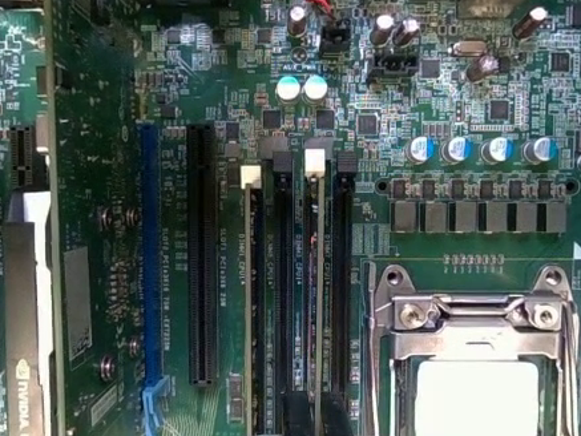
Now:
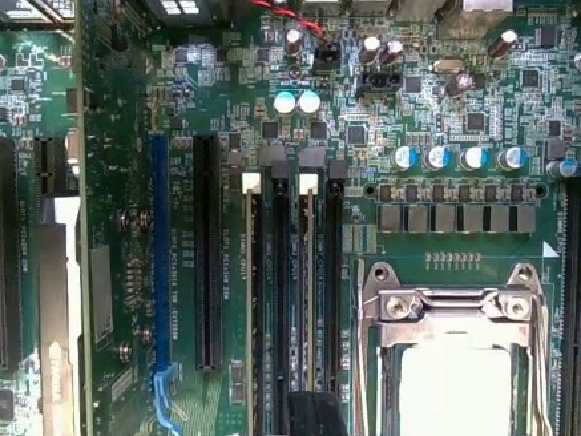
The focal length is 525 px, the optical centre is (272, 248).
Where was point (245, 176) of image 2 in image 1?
[244, 169]
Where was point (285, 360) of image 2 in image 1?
[288, 374]
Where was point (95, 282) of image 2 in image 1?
[69, 288]
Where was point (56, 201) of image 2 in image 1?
[25, 196]
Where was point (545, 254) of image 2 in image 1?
[576, 256]
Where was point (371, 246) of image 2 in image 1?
[383, 248]
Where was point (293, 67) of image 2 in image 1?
[297, 49]
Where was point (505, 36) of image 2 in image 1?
[535, 14]
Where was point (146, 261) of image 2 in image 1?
[134, 264]
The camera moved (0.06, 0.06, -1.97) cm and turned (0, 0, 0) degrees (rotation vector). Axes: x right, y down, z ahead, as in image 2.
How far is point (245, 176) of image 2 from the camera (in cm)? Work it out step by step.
In image 1: (244, 169)
Lens distortion: small
Corrected for the turn = (244, 169) rotated by (0, 0, 0) degrees = (244, 169)
Parallax in y = 169 − 176 = -7 px, too small to triangulate
Estimated depth ≈ 18.5 cm
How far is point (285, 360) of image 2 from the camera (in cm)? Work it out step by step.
In image 1: (288, 374)
Lens distortion: small
Corrected for the turn = (288, 374) rotated by (0, 0, 0) degrees = (288, 374)
Parallax in y = 374 − 360 = 14 px
Pixels from centre = 374 − 248 = 126 px
Depth = (focal length × move down − pixels from centre × move ahead) / parallax = (525 × 0.06 − 126 × (-1.97)) / 14 = (31.5 − (-248.22)) / 14 = 279.72 / 14 = 20.0 cm
